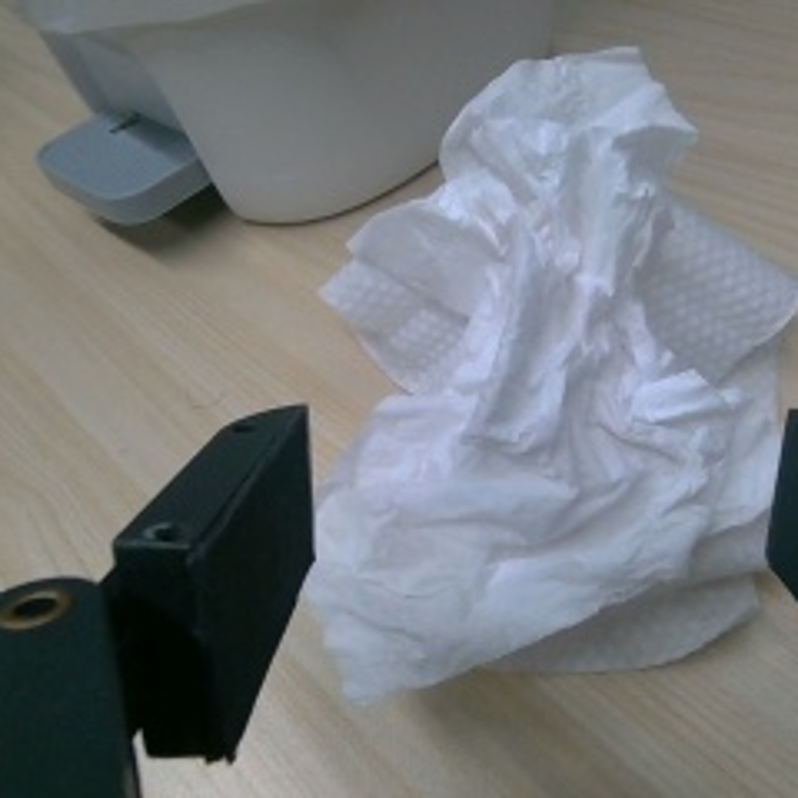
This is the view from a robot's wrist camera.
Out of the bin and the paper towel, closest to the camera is the paper towel.
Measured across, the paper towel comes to 10.5cm.
